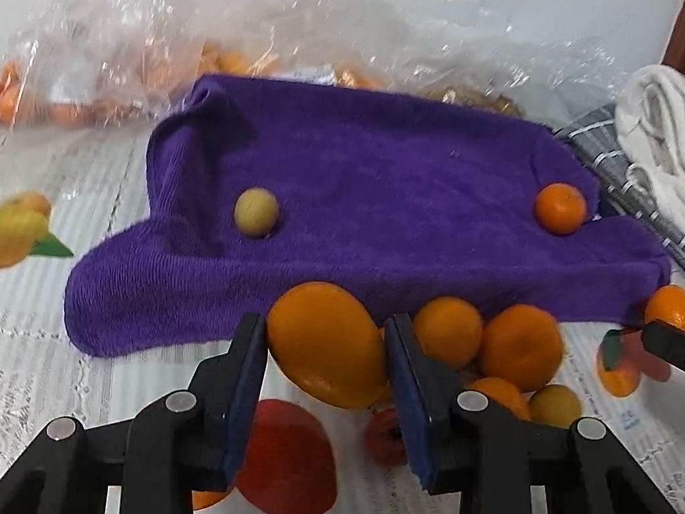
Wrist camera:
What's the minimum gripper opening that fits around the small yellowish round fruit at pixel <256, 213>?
0.024 meters.
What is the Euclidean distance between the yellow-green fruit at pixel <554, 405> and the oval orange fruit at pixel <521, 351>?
0.031 meters.
